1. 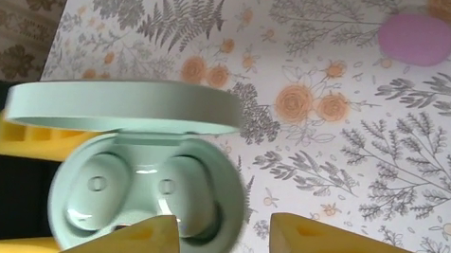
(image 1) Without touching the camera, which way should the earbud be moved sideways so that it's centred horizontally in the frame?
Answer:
right
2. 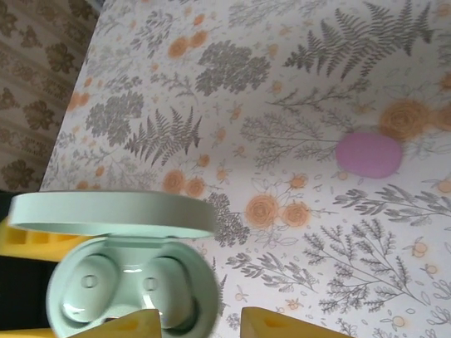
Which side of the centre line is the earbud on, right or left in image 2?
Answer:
left
